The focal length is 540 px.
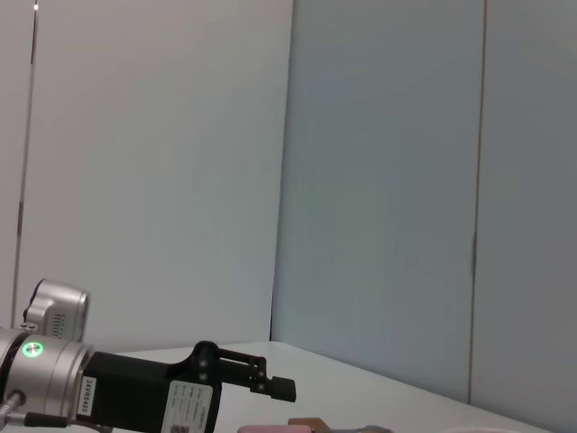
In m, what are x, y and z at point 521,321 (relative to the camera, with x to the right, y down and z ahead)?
(0.253, 0.116, 0.614)

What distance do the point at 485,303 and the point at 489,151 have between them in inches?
7.19

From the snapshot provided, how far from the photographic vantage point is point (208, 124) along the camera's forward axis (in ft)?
2.925

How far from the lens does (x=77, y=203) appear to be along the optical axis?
2.550 ft

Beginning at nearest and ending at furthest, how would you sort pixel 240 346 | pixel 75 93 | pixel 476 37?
pixel 476 37 → pixel 75 93 → pixel 240 346

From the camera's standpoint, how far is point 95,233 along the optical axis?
0.791m

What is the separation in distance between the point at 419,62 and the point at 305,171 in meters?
0.266

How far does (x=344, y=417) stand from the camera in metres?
0.561

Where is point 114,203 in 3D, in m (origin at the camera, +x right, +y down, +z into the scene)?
(-0.265, -0.021, 0.806)

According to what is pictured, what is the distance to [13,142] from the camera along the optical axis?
73.3 centimetres

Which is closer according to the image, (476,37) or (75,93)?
(476,37)

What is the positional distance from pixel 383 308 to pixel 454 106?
290 mm

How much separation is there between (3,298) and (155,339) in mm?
219

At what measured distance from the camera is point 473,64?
0.693m

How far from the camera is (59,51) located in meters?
0.764

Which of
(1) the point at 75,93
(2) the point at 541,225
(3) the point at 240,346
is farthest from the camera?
(3) the point at 240,346

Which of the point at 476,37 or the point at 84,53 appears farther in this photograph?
the point at 84,53

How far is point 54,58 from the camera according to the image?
0.761m

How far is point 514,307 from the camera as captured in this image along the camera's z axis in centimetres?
62.2

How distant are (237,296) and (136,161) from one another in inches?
10.93

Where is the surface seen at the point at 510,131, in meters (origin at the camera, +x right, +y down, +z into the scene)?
(0.253, -0.101, 0.644)

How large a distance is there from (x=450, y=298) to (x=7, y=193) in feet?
1.939

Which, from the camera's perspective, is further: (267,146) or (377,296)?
(267,146)
